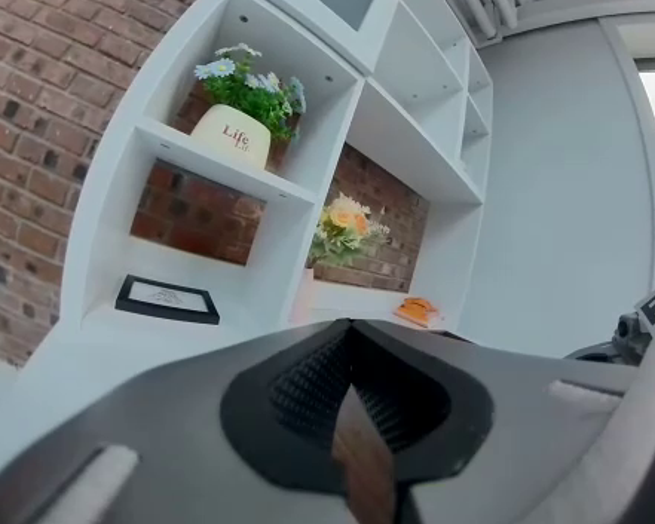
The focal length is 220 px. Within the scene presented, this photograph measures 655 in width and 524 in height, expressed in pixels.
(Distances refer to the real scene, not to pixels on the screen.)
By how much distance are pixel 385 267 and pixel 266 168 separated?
634mm

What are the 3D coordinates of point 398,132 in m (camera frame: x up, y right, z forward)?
(0.314, 0.174, 0.469)

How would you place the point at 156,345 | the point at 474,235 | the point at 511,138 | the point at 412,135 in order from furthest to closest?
the point at 511,138, the point at 474,235, the point at 412,135, the point at 156,345

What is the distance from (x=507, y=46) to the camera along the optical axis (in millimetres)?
806

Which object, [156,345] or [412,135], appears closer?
[156,345]

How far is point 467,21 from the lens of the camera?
733mm

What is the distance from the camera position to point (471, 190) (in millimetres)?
653

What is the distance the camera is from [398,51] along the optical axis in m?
0.469

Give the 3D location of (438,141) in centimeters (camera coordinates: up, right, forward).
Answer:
(37.7, 35.8, 59.3)

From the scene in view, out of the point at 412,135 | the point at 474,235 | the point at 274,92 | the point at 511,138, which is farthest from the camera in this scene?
the point at 511,138

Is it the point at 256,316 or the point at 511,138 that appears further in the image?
the point at 511,138

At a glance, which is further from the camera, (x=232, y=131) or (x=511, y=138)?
(x=511, y=138)

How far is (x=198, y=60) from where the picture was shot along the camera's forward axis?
0.256 m

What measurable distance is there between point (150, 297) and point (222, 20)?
18.18 inches

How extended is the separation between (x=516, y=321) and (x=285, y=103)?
1148 millimetres

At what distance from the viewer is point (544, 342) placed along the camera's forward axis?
69.2 cm

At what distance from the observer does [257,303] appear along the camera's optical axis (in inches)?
16.67

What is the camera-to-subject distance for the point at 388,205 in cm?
87.5

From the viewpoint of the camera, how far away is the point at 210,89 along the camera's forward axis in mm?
248

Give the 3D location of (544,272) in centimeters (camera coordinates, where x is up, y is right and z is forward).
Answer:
(-9.4, 91.4, 72.4)

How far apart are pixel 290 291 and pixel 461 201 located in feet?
2.573

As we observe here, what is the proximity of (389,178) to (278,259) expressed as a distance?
0.661 m

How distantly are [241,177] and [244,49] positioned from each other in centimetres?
19.0
